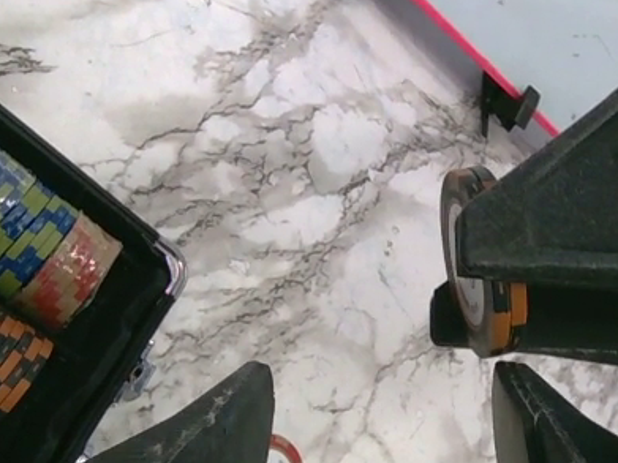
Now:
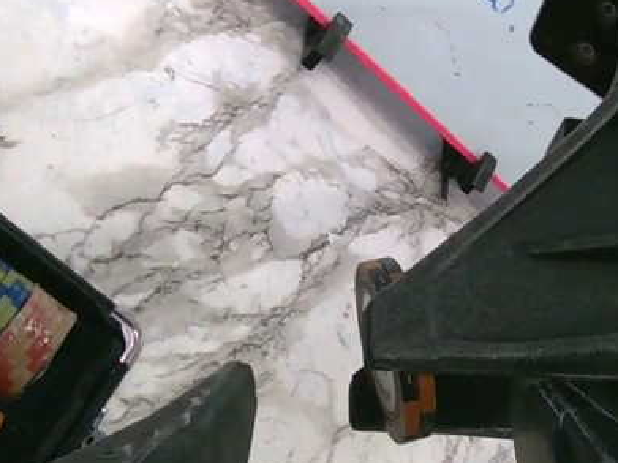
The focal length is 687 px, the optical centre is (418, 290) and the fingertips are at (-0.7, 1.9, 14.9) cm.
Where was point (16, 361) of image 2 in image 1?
[63, 288]
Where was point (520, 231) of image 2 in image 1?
out of view
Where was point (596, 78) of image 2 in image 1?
out of view
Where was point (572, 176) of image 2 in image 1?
out of view
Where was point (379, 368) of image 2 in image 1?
[470, 277]
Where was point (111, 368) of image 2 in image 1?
[157, 299]
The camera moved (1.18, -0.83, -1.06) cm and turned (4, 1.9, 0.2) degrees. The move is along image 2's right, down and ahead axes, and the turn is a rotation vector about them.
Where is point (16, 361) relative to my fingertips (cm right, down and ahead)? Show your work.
In image 1: (63, 288)
Lens distortion: small
Without the rotation = (63, 288) rotated by (-4, -1.9, -0.2) degrees = (33, 338)
Shift in y = 338 - 361 = -23 px
Pixels from centre = 338 - 290 = 48 px
Depth = (focal length * move down - pixels from centre * move ahead) / shift = (687 * (-0.83) - 48 * (-1.06)) / (-23) = (-570.21 - (-50.88)) / (-23) = -519.33 / (-23) = 22.6 cm
Right of the camera: about -13.4 cm
Down from the camera: about 2.3 cm
From the fingertips = (right, down, depth) - fingertips = (-13.4, 2.3, 22.6) - (-0.7, 1.9, 14.9) = (-12.7, 0.4, 7.7) cm
Between the fingers? no
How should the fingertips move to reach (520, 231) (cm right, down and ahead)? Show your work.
In image 1: out of view, so can't triangulate
Estimated depth: about 13.3 cm
Right of the camera = (x - centre x) * depth / focal length = (520 - 418) * 13.3 / 687 = 2.0 cm
Down from the camera = (y - centre y) * depth / focal length = (231 - 290) * 13.3 / 687 = -1.1 cm
From the fingertips = (right, down, depth) - fingertips = (2.0, -1.1, 13.3) - (-0.7, 1.9, 14.9) = (2.7, -3.0, -1.6) cm
Between the fingers? no
